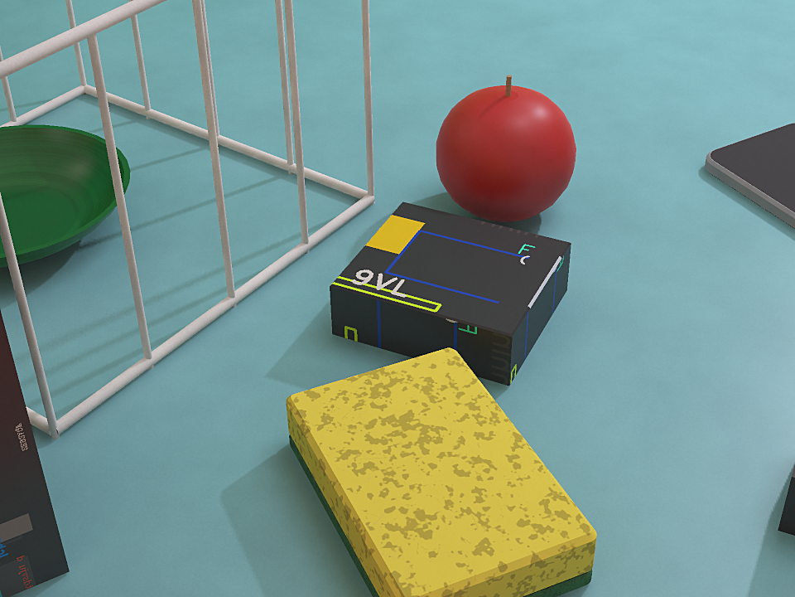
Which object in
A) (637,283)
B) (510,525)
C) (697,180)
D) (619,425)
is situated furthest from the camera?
(697,180)

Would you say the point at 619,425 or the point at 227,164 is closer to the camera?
the point at 619,425

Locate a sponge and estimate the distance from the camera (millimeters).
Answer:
[437, 486], 426 millimeters

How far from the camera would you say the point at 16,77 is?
739 millimetres

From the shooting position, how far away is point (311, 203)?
2.039ft

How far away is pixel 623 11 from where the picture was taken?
31.71 inches

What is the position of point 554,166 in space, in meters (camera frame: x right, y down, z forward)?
(0.074, -0.062, 0.571)

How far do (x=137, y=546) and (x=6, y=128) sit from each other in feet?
0.958

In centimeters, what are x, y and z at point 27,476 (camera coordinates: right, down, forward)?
(-12.1, 5.8, 39.7)

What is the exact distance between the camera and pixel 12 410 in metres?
0.380

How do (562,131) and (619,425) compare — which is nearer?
(619,425)

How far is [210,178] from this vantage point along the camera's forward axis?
0.642 meters

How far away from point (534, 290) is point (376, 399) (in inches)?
3.65

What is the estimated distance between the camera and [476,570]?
0.396 m

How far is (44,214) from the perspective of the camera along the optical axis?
23.98 inches

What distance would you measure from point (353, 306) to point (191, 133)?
0.208 metres

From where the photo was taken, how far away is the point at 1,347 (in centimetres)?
36.6

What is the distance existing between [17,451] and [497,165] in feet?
0.875
